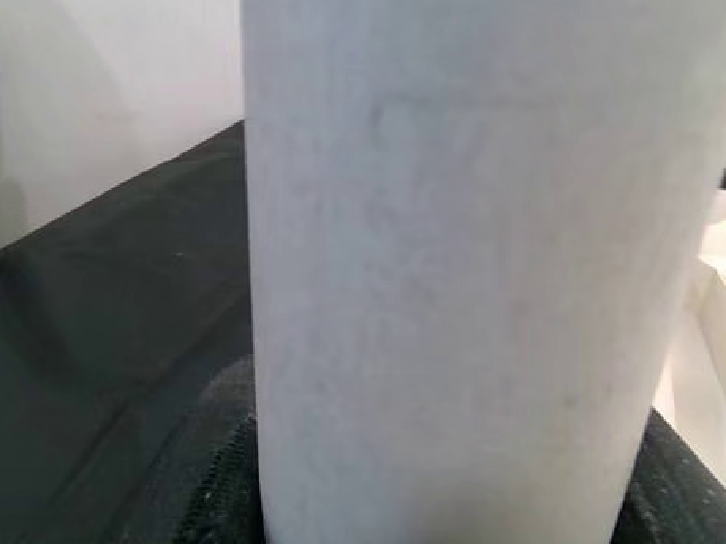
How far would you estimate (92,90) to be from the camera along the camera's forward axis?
32.74 inches

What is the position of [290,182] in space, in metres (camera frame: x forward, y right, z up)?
(0.053, -0.006, 0.007)

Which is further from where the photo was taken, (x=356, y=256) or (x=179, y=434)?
(x=179, y=434)

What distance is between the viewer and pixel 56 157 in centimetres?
88.6

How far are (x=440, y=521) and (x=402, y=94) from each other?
0.113ft

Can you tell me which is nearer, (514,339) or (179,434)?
(514,339)

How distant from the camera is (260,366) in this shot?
0.193ft

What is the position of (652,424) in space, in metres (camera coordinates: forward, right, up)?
(0.071, 0.032, -0.017)

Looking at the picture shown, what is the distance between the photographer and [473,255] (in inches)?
1.89

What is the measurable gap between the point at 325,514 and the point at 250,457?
0.014 meters

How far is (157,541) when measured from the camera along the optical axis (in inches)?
2.33

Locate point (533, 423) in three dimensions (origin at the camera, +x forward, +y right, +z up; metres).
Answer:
(0.051, 0.014, -0.012)

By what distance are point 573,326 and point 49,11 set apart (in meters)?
0.916

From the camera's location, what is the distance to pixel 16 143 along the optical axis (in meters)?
0.884

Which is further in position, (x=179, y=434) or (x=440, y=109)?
(x=179, y=434)

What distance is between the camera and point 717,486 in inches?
2.60

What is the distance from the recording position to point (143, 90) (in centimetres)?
82.4

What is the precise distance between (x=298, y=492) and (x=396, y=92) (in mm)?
35

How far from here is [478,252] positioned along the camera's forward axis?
4.8 centimetres

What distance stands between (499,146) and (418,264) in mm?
10

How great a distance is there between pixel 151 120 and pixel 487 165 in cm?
86.4
